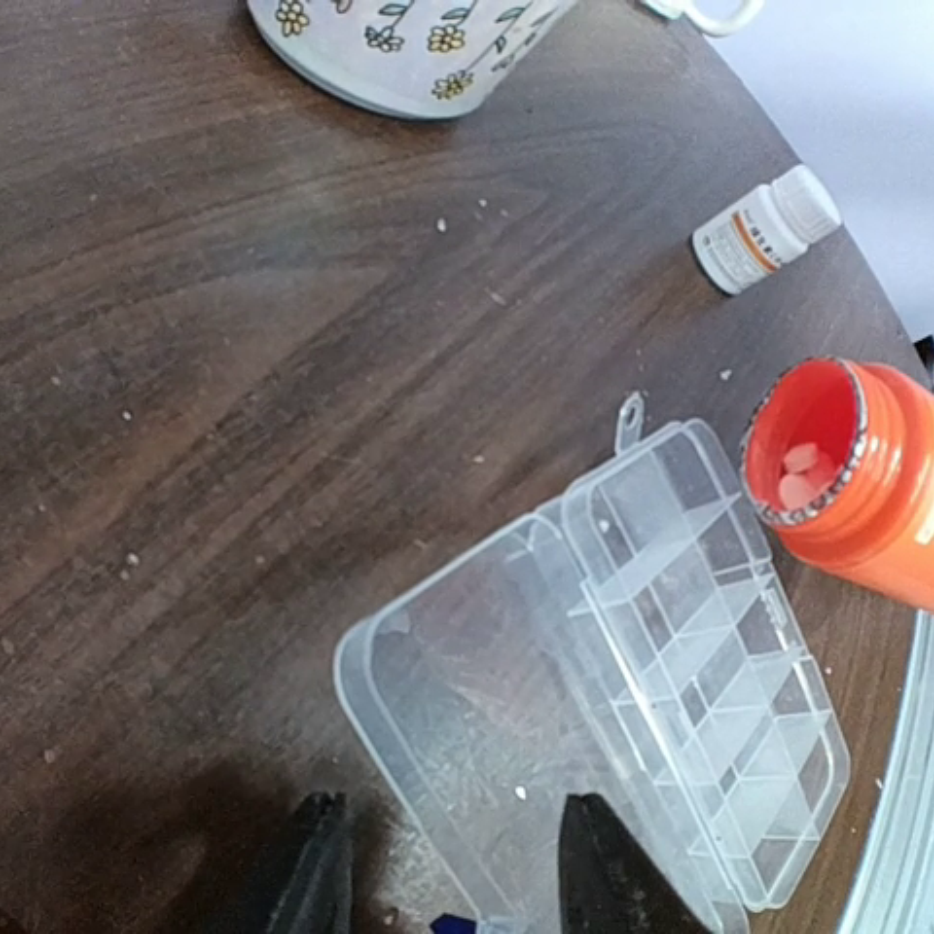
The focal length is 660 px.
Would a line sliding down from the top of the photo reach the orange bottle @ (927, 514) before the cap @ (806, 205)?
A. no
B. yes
A
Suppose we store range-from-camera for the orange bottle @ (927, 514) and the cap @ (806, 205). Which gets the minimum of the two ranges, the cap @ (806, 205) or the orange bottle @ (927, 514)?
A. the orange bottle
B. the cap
A
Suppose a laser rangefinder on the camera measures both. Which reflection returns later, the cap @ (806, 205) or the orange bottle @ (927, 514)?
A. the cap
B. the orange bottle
A
